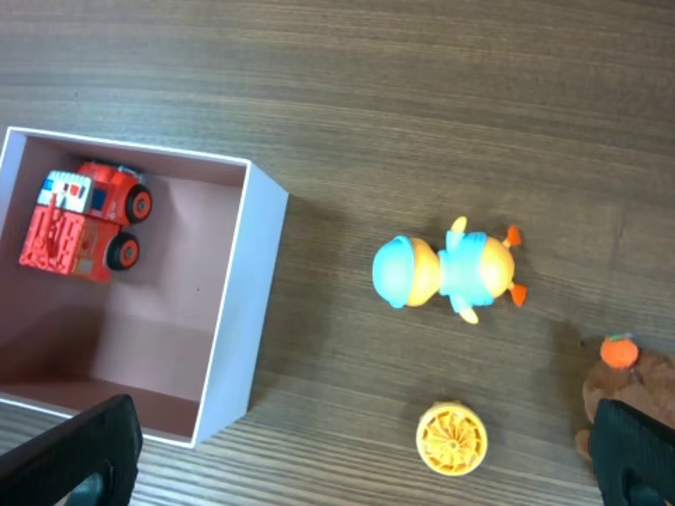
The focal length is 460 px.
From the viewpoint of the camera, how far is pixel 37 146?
0.370 meters

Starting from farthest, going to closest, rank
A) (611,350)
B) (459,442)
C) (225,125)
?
(225,125) > (459,442) > (611,350)

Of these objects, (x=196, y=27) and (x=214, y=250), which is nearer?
(x=214, y=250)

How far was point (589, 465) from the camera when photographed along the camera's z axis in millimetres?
332

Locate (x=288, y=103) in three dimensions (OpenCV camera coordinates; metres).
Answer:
(-0.042, -0.133, 0.409)

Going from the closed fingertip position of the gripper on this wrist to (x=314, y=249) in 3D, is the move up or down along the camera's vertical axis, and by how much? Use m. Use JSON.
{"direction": "up", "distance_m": 0.038}

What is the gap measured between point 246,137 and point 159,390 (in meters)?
0.232

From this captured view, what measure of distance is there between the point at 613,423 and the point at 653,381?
252mm

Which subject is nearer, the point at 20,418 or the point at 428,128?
the point at 428,128

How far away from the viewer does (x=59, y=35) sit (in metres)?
0.460

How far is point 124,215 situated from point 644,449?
392 millimetres

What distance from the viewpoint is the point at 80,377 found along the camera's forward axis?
413 millimetres

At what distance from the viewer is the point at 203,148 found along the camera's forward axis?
16.49 inches

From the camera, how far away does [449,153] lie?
0.379 metres

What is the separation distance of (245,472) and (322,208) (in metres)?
0.228

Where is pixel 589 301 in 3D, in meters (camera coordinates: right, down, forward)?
(0.199, 0.038, 0.346)

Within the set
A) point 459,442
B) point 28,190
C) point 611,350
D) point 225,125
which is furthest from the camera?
point 225,125

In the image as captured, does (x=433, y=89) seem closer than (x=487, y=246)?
No

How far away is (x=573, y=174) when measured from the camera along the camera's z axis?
35.9 cm

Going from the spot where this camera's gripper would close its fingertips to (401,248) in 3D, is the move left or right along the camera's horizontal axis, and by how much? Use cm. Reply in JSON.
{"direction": "right", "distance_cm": 4.1}

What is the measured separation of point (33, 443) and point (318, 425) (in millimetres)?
320

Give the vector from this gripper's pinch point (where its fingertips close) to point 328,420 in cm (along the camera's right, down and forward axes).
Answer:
(-1.3, 10.2, 27.7)

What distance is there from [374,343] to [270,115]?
219 millimetres

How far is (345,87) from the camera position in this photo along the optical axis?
15.82 inches

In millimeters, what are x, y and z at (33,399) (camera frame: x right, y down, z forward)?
(-211, 102, 330)

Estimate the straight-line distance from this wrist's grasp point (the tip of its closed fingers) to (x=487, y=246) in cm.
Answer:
25.2

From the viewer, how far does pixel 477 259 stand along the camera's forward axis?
320mm
